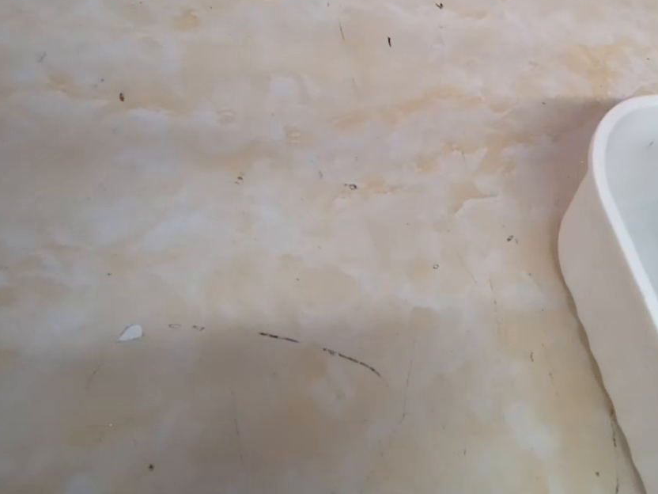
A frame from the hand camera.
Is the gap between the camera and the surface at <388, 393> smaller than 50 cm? Yes.
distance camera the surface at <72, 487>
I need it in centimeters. The distance from the camera to the surface at <72, 487> is 19.6 cm.
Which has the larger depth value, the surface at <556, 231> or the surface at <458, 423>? From the camera's viewpoint, the farther of the surface at <556, 231> and the surface at <458, 423> is the surface at <556, 231>.
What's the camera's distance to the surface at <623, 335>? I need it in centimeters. Relative to the camera, the surface at <623, 335> sits at a depth of 17.7 cm.
